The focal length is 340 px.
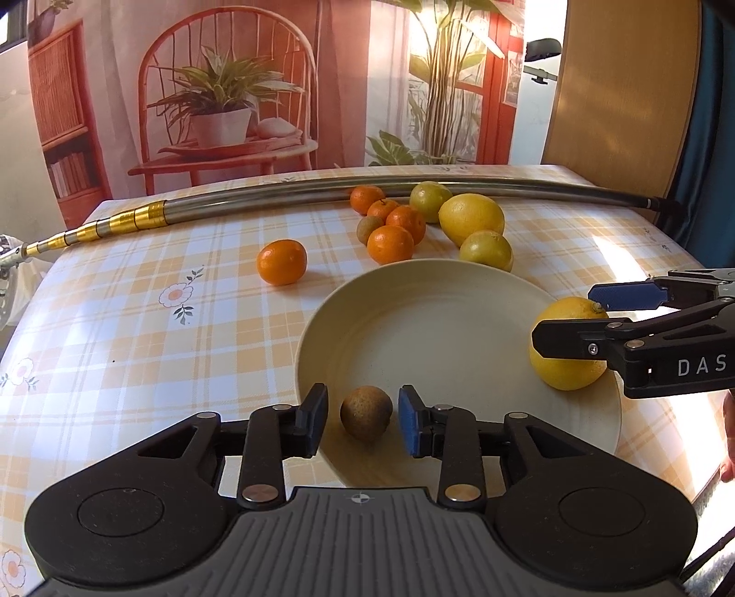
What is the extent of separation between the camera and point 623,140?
0.498m

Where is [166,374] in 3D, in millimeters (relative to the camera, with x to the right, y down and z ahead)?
(-128, 43, 197)

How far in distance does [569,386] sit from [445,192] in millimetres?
238

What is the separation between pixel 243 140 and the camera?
680 millimetres

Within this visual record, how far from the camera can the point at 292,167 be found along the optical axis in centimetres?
75.1

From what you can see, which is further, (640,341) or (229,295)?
(229,295)

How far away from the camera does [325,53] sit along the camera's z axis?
0.577 m

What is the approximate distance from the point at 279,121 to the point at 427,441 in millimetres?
761

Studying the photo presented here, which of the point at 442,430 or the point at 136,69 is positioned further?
the point at 136,69

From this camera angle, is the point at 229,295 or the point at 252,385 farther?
the point at 229,295

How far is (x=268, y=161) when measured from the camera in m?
0.727

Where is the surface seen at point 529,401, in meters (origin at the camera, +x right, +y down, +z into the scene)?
(0.103, 0.056, 0.185)

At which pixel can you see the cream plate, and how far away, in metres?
(436, 330), 0.227 metres

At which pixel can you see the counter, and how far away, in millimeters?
(114,330), 222 millimeters

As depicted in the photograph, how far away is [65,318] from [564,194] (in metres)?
0.639

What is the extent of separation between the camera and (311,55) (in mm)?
576

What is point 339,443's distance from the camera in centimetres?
15.1

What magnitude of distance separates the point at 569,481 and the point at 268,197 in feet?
1.218

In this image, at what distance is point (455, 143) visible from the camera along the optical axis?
2.469 feet
